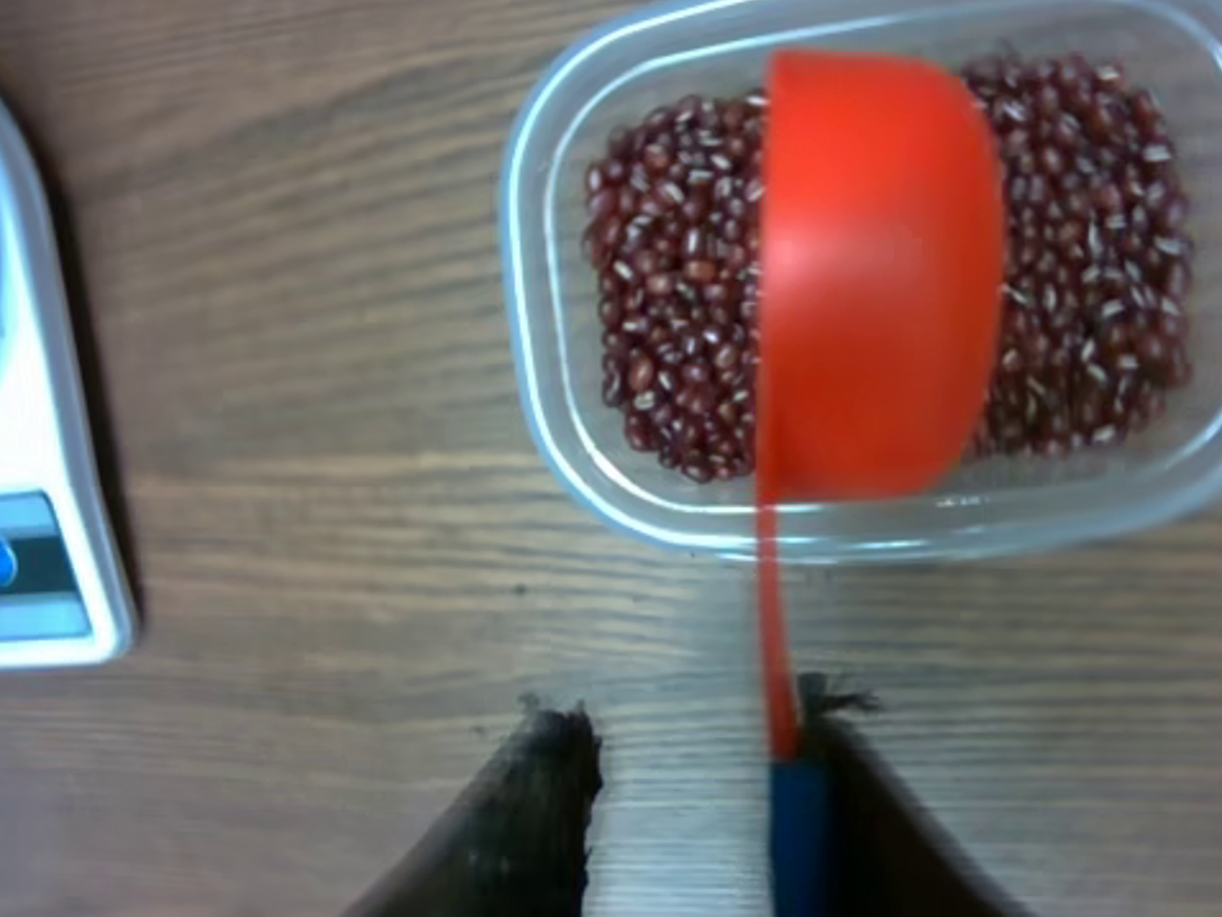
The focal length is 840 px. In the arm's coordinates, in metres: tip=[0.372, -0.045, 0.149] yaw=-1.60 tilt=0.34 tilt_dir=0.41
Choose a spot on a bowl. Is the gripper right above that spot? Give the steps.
Bowl: pixel (1207, 47)
Where the gripper would land: (788, 507)
Gap right in the picture: about 0.083 m
Gap up in the picture: about 0.105 m
Picture right, in the arm's axes = (cos(yaw), sin(yaw)) = (cos(-1.60), sin(-1.60)) = (-0.029, -1.000)
Picture up, in the arm's axes = (-sin(yaw), cos(yaw)) = (1.000, -0.029)
Move = gap right * picture right + gap up * picture up = 0.083 * (-0.029, -1.000) + 0.105 * (1.000, -0.029) = (0.103, -0.086) m
Goal = tip + move = (0.372, -0.045) + (0.103, -0.086) = (0.475, -0.131) m
Length of the move = sqrt(0.103^2 + (-0.086)^2) = 0.134 m
Lined up (within 0.02 m)? 0.134 >= 0.02, so no
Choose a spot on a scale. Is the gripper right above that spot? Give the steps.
Scale: pixel (11, 592)
Where the gripper would land: (788, 507)
Gap right in the picture: about -0.261 m
Gap up in the picture: about -0.037 m
Picture right, in the arm's axes = (cos(yaw), sin(yaw)) = (cos(-1.60), sin(-1.60)) = (-0.029, -1.000)
Picture up, in the arm's axes = (-sin(yaw), cos(yaw)) = (1.000, -0.029)
Move = gap right * picture right + gap up * picture up = -0.261 * (-0.029, -1.000) + (-0.037) * (1.000, -0.029) = (-0.029, 0.262) m
Goal = tip + move = (0.372, -0.045) + (-0.029, 0.262) = (0.343, 0.217) m
Length of the move = sqrt((-0.029)^2 + 0.262^2) = 0.264 m
Lined up (within 0.02 m)? 0.264 >= 0.02, so no
